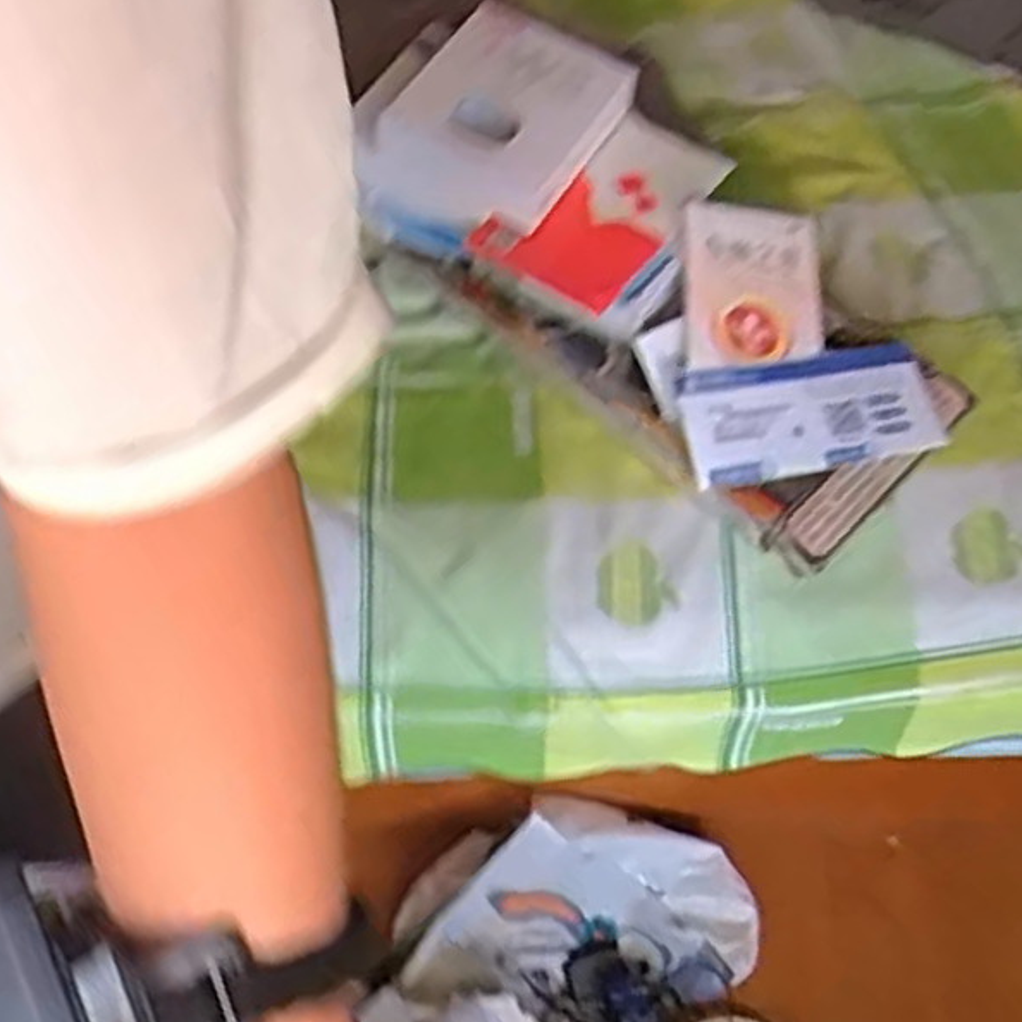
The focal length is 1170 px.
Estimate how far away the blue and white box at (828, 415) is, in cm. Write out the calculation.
Edges: (682, 434), (931, 395)
Real size ≈ 20.2 cm
Size in the image = √((931 − 682)² + (434 − 395)²) = 252 px
Distance from the camera = focal length × real size ÷ size in the image = 1170 × 20.2 ÷ 252 = 93.8 cm
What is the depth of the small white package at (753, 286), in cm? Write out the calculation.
Edges: (753, 207), (753, 366)
Real size ≈ 13.2 cm
Size in the image = 366 − 207 = 159 px
Distance from the camera = focal length × real size ÷ size in the image = 1170 × 13.2 ÷ 159 = 97.1 cm
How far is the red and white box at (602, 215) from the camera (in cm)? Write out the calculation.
Edges: (639, 112), (540, 305)
Real size ≈ 18.7 cm
Size in the image = √((639 − 540)² + (305 − 112)²) = 217 px
Distance from the camera = focal length × real size ÷ size in the image = 1170 × 18.7 ÷ 217 = 100.8 cm
